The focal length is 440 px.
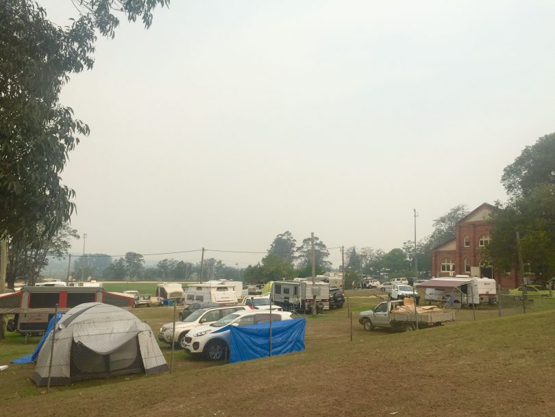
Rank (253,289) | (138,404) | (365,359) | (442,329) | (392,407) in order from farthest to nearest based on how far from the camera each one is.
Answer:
(253,289)
(442,329)
(365,359)
(138,404)
(392,407)

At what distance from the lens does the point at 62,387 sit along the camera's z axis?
11.3 m

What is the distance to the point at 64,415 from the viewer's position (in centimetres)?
815

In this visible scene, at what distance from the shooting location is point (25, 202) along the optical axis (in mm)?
7691

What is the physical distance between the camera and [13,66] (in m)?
7.76

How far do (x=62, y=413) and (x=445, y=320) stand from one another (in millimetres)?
15950

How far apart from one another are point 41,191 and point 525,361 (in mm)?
10412

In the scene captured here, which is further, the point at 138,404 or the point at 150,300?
the point at 150,300

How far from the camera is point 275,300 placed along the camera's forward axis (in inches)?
1331

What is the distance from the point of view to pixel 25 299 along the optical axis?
836 inches

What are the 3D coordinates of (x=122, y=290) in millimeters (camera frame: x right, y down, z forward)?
(-23309, 12298, 66125)

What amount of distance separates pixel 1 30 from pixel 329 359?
10319 mm

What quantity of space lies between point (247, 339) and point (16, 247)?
724 cm

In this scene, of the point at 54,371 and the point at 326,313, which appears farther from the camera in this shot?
the point at 326,313

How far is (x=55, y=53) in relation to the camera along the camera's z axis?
8.61 meters

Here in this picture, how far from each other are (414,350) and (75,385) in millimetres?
8975

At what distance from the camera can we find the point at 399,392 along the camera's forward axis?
794 centimetres

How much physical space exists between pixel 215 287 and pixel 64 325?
22.2m

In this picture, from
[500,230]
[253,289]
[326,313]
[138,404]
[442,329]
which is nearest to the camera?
[138,404]

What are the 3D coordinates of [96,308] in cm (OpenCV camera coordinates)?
(-532, 294, 1298)

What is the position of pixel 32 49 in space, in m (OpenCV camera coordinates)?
(-4.61, -3.00, 8.29)

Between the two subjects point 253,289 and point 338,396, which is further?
point 253,289

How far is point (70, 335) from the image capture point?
11.6 m
